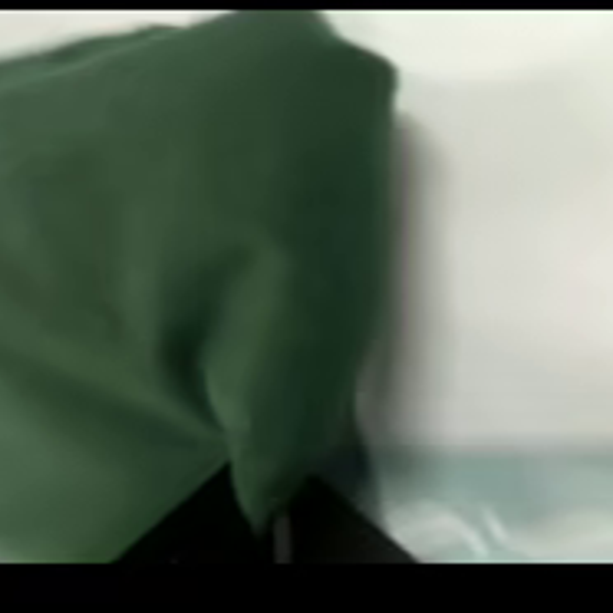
The camera depth at pixel (588, 370) is 12.9 cm.
Pixel (403, 225) lies at roughly 14.4 cm from the camera.
Straight-line distance, pixel (568, 192) to pixel (528, 298): 1.9 cm.
